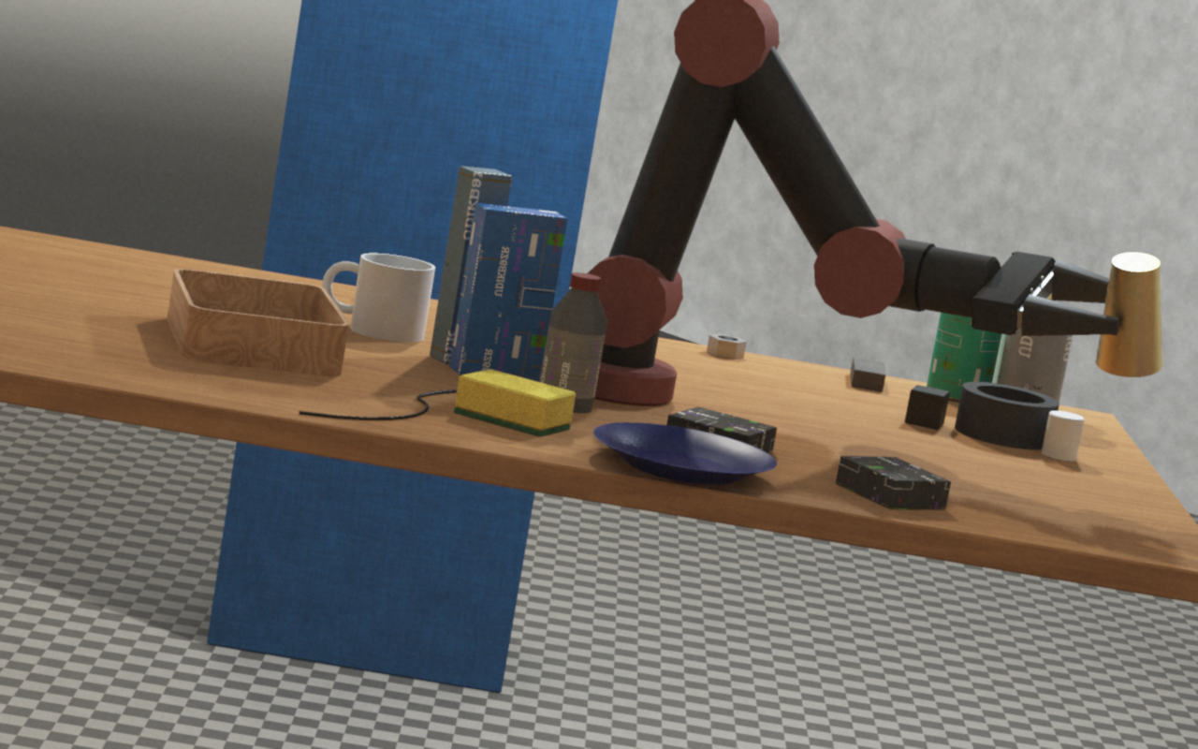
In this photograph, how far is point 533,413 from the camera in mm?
2787

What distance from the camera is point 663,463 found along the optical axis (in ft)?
8.76

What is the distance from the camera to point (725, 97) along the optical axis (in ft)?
9.72

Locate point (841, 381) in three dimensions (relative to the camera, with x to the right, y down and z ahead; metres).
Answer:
(0.280, 0.008, 3.345)

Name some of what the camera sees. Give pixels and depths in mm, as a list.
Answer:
- sponge (515,403): 2796 mm

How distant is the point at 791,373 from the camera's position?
3.34 m

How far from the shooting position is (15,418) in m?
5.81

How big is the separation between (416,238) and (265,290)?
1.38 metres

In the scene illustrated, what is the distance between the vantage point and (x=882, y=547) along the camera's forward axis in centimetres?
269.7

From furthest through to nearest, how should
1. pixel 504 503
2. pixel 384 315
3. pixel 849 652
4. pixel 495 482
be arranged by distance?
pixel 849 652 > pixel 504 503 > pixel 384 315 > pixel 495 482

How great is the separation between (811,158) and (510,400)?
436mm

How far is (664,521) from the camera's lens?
588.0 cm

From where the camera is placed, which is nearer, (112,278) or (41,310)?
(41,310)

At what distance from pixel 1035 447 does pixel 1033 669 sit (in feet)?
7.15

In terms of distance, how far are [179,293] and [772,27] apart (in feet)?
2.18

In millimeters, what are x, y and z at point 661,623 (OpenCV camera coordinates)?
(110, 440, 5136)

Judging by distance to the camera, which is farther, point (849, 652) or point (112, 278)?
point (849, 652)

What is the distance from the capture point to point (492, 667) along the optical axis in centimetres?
456.9
